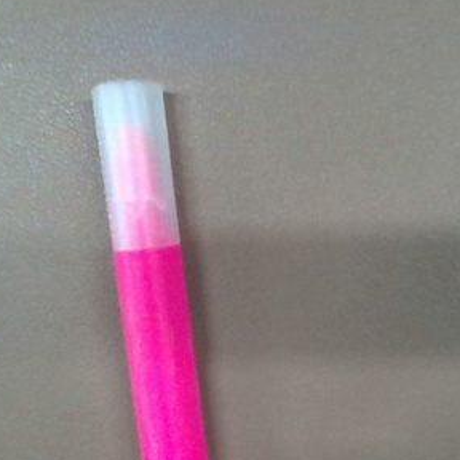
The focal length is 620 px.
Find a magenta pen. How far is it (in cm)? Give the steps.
Position in the image: (128, 107)
Opposite edges: (129, 364), (194, 356)
Apparent size = √((194 − 129)² + (364 − 356)²) = 65 px
Actual size ≈ 1.5 cm
Depth = focal length × actual size ÷ apparent size = 620 × 1.5 ÷ 65 = 14.3 cm
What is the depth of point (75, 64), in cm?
14.0
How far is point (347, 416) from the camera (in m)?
0.15
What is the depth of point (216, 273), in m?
0.15
